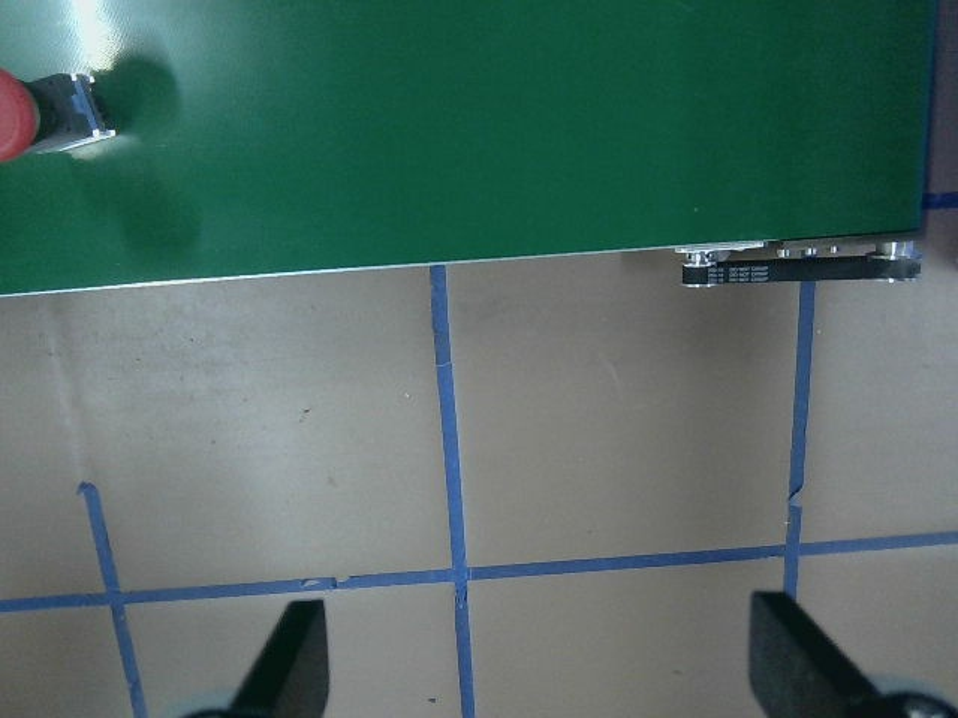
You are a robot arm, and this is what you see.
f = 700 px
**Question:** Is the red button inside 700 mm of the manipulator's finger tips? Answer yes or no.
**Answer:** yes

